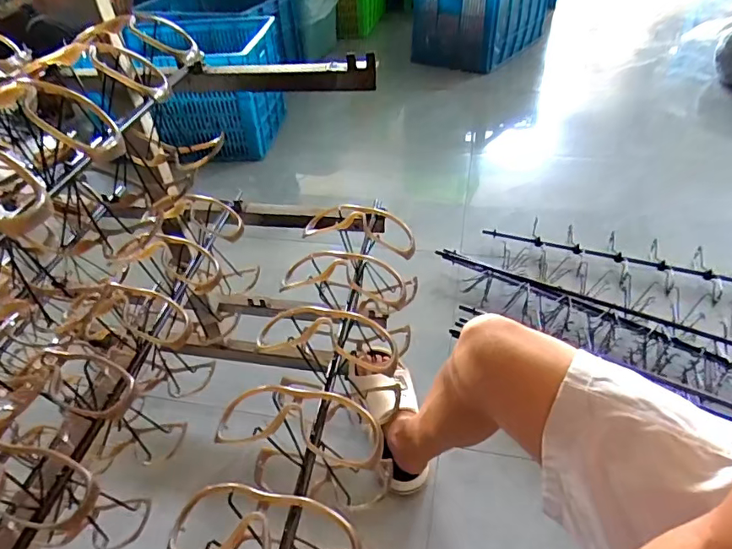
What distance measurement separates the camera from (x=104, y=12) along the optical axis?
2.075 feet

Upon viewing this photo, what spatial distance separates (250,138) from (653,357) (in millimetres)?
2030

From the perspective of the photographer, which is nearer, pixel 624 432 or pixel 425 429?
pixel 624 432

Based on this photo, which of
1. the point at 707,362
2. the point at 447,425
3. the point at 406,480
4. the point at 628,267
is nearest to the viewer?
the point at 447,425

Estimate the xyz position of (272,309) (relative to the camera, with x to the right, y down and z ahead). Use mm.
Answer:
(-191, 71, 1011)

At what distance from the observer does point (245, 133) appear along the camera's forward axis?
2467mm

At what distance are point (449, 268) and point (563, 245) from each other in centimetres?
33.9

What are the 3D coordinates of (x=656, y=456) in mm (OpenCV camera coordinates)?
(252, 158, 449)

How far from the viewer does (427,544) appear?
84.9 centimetres

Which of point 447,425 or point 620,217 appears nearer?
point 447,425

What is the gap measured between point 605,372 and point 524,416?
0.090 metres

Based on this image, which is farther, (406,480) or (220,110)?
(220,110)

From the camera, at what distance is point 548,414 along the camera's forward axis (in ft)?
1.662

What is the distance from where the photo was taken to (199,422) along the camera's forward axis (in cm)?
105.9

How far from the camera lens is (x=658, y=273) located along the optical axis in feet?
4.254

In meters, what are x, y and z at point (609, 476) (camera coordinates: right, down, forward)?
(0.219, 0.183, 0.465)

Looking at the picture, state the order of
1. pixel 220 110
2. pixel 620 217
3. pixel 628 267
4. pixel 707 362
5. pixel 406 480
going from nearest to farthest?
pixel 406 480 → pixel 707 362 → pixel 628 267 → pixel 620 217 → pixel 220 110

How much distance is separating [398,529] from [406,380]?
0.821 feet

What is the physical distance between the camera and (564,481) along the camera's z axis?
489 millimetres

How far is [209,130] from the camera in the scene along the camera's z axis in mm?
2451

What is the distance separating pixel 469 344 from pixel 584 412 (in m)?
0.127

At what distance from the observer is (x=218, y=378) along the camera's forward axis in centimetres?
104.9

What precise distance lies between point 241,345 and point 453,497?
50.5 centimetres
